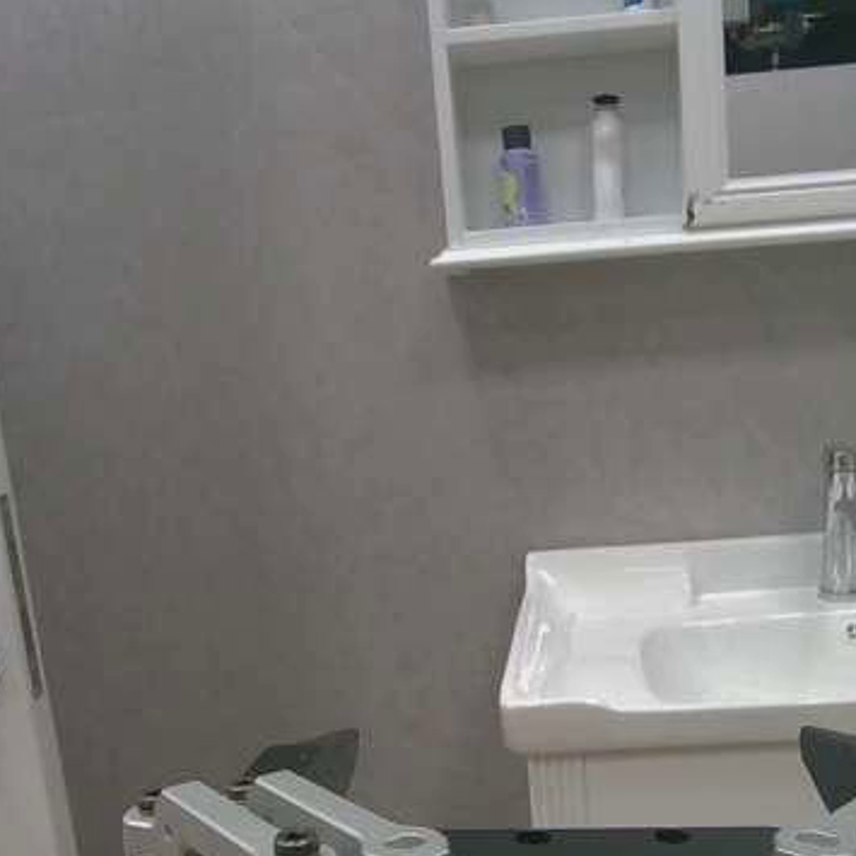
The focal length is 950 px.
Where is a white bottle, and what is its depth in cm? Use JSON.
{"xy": [606, 107], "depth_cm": 102.4}
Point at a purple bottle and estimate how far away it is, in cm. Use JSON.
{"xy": [524, 208], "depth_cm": 104.3}
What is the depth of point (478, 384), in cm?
112.8
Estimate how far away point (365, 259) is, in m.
1.106
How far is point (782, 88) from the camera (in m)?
0.995
